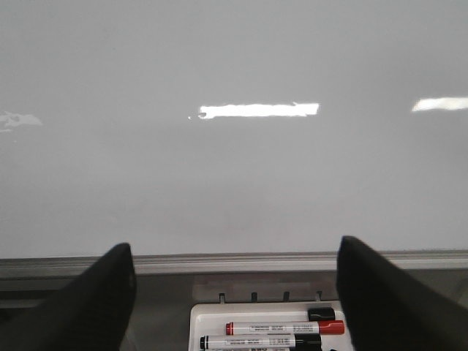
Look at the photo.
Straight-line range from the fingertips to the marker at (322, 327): 0.370 metres.
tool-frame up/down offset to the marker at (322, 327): Down 0.261 metres.
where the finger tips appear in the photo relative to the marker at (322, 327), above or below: Above.
